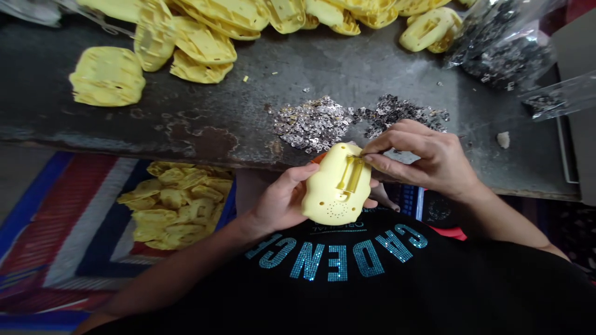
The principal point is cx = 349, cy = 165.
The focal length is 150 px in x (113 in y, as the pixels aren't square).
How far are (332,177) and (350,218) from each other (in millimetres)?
60

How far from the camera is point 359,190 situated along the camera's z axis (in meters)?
0.17

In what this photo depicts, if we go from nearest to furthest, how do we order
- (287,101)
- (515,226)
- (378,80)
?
1. (515,226)
2. (287,101)
3. (378,80)

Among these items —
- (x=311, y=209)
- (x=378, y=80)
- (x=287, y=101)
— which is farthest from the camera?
(x=378, y=80)

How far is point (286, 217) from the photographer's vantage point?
0.17 metres

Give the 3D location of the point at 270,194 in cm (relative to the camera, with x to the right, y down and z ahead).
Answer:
(-7.9, 3.8, 15.0)

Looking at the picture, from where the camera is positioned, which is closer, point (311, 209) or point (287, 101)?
point (311, 209)

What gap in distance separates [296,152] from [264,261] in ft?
0.60

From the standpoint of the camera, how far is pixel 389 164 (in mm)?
152

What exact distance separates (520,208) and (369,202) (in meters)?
0.92

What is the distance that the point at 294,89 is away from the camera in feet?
0.87

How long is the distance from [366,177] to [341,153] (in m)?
0.05

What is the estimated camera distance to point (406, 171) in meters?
0.15

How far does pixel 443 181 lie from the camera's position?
0.468 ft

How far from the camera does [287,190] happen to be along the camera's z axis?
0.15 meters

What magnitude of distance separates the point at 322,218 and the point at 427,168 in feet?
0.39

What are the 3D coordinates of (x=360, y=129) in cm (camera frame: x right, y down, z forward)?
(2.0, -8.8, 27.2)

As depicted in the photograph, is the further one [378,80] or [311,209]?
[378,80]

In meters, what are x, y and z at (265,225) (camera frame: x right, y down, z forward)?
(-0.096, 0.089, 0.171)

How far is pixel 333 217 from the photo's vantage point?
0.15 m

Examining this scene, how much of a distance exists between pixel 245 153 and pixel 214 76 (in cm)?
16.4

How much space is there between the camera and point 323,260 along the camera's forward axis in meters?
0.14
